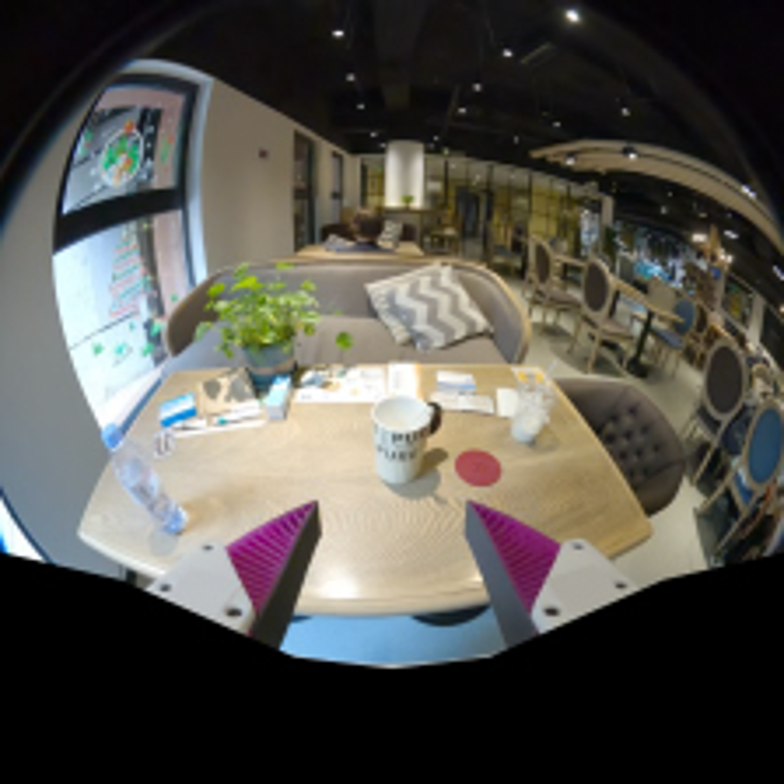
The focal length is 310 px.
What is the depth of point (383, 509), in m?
0.47
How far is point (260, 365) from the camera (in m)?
0.69
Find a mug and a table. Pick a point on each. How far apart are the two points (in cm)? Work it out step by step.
Mug: pixel (407, 435), depth ≈ 43.8 cm
Table: pixel (369, 544), depth ≈ 41.4 cm
Offset in the image plane ≈ 17.3 cm
Depth offset = 43.8 − 41.4 = 2.4 cm
Straight-line distance = √(offset in the image plane² + depth offset²) = √(17.3² + 2.4²) = 17.5 cm
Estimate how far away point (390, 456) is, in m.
0.47
